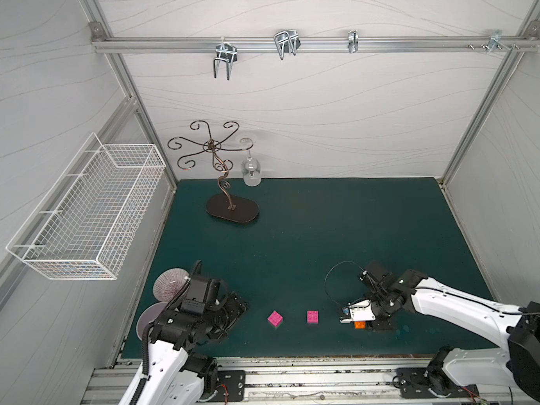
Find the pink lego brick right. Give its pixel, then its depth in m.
(312, 316), 0.851 m
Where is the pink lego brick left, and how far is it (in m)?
(275, 319), 0.828 m
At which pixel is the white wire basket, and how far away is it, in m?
(85, 227), 0.692 m
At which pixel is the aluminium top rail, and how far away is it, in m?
(99, 45), 0.788 m
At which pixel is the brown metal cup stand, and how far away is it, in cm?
(226, 206), 111.6 cm
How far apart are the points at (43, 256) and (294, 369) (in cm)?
64.8
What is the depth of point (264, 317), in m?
0.832
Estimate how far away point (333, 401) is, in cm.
72.8
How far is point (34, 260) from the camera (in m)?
0.571
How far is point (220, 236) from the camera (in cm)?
109.4
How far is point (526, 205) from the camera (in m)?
0.837
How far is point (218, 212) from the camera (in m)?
1.115
